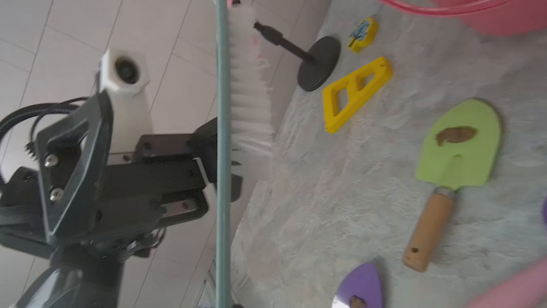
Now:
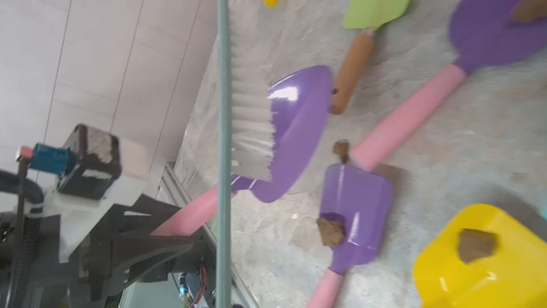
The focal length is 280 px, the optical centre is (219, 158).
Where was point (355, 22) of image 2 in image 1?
[428, 175]
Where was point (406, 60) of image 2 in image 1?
[494, 230]
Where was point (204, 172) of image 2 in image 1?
[256, 280]
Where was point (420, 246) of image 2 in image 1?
out of view
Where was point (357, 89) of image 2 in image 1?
[437, 244]
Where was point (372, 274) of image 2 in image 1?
out of view
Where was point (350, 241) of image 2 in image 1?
out of view
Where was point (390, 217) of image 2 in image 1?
out of view
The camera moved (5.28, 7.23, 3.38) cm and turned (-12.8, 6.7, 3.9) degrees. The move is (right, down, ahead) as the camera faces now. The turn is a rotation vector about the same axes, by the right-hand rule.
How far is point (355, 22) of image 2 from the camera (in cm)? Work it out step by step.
Match in image 1: (428, 175)
Lens distortion: small, but non-square pixels can throw off triangulation
Depth by eye ≈ 33.0 cm
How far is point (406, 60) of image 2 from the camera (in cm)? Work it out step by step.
Match in image 1: (494, 230)
Lens distortion: small, but non-square pixels can throw off triangulation
Depth by eye ≈ 27.5 cm
